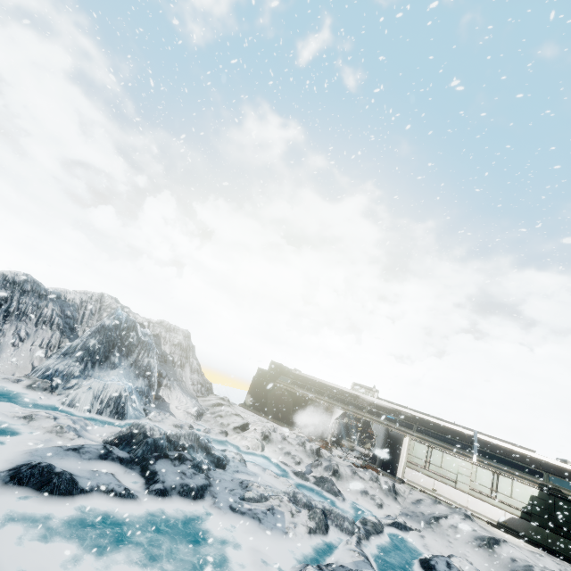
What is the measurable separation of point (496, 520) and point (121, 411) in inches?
856

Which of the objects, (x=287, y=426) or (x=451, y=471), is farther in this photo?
(x=287, y=426)

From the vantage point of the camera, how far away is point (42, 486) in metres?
7.36

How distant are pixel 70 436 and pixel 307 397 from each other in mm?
17513

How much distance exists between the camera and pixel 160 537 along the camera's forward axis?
7715mm

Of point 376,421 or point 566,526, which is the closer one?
point 566,526

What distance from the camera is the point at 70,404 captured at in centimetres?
1368

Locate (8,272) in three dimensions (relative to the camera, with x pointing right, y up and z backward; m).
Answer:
(-17.56, 0.82, -18.09)

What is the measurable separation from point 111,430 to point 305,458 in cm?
1159

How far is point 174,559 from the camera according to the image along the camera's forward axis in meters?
7.12

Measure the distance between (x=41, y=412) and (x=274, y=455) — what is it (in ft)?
40.8

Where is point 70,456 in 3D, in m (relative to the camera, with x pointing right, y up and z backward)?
(-7.06, -5.62, -9.39)

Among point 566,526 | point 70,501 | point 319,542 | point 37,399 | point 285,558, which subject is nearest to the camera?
point 70,501

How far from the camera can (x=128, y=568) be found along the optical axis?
249 inches

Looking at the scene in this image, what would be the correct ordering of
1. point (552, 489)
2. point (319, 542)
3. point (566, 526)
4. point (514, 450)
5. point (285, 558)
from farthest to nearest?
point (514, 450) → point (552, 489) → point (566, 526) → point (319, 542) → point (285, 558)

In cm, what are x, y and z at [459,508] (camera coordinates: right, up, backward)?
(964, -1242, -1587)

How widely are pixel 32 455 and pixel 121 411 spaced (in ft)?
20.1

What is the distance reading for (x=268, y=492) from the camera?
38.5 feet

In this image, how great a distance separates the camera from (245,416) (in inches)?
897

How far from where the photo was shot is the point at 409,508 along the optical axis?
1587 cm

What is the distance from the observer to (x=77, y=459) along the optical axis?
9352mm

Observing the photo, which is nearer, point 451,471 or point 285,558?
point 285,558

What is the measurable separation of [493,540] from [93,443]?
18411 millimetres
